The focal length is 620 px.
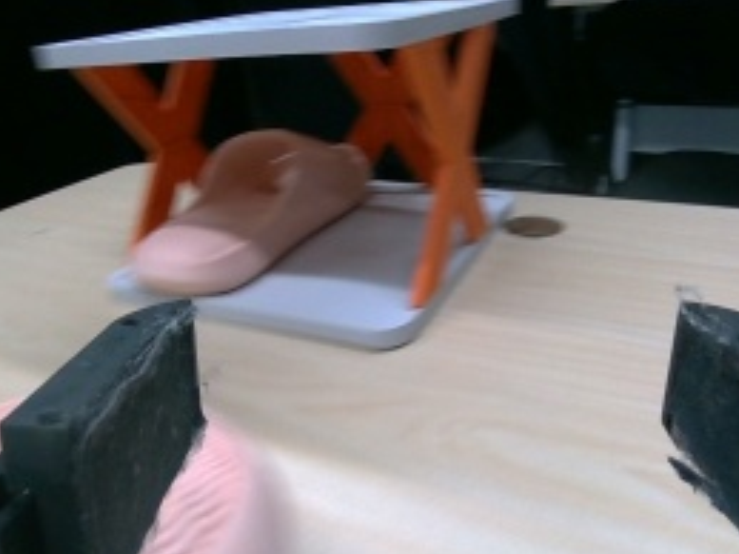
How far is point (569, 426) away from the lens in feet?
0.94

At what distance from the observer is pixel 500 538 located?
232 mm

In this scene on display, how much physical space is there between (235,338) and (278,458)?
0.12 m

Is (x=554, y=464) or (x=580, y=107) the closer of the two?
(x=554, y=464)

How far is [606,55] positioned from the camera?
3.410 ft

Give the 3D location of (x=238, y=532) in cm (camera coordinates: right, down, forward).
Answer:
(-5.0, 9.7, 23.3)

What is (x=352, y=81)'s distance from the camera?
568 mm

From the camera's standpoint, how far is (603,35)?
1.01 meters

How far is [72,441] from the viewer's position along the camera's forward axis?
0.06 m

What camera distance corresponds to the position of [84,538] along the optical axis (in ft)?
0.21

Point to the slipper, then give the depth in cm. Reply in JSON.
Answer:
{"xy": [201, 549], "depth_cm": 22.4}

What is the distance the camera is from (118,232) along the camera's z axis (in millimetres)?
576

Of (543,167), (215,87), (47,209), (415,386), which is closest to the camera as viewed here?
(415,386)

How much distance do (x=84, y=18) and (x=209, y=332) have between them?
3.652ft

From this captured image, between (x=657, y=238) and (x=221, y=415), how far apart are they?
346 millimetres

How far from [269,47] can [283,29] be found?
1.2cm

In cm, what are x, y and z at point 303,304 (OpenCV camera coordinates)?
(-4.1, 1.7, 39.1)

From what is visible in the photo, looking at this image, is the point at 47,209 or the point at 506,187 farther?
the point at 506,187
